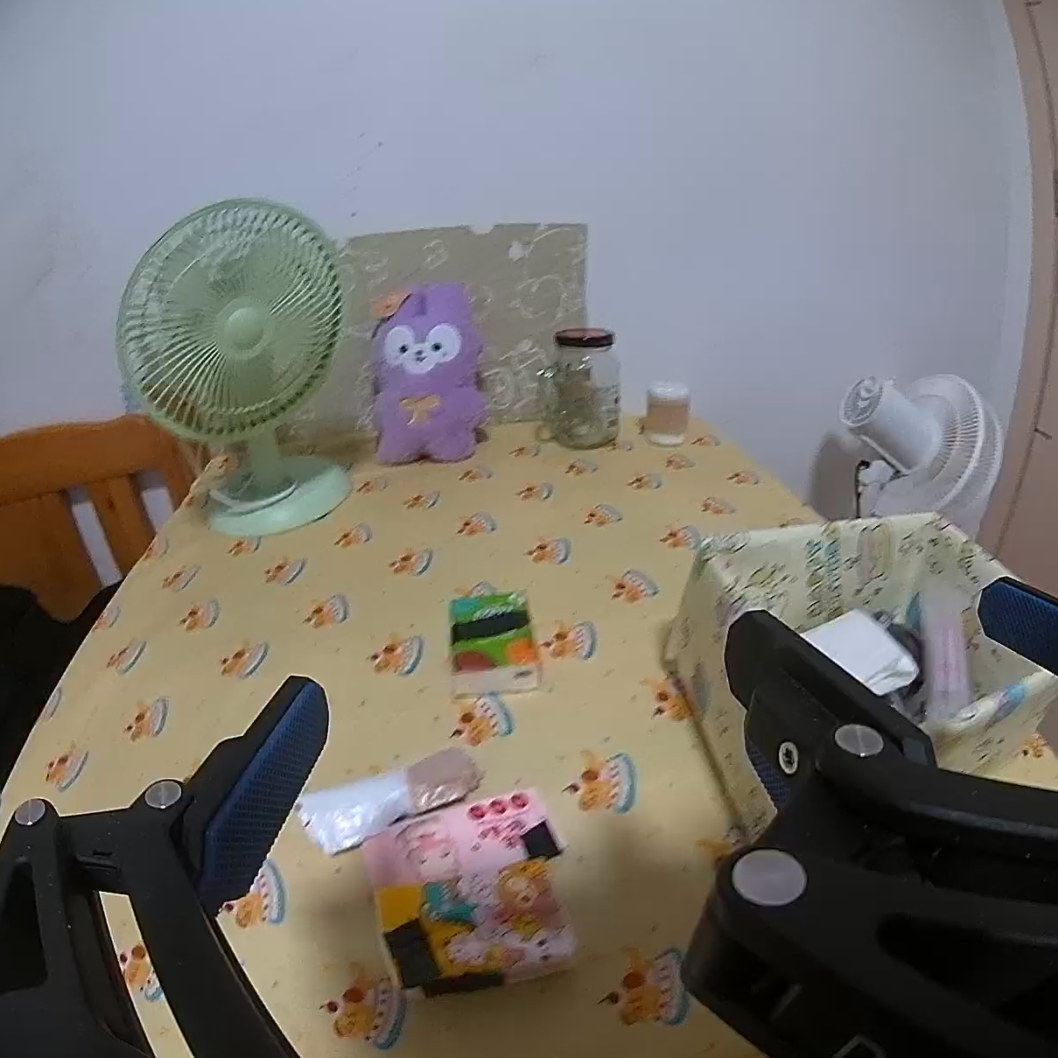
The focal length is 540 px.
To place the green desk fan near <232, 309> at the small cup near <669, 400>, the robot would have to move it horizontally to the right in the image.
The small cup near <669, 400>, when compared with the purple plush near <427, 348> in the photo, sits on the right.
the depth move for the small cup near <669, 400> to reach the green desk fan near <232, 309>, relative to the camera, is closer
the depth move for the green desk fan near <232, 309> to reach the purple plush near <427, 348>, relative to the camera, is farther
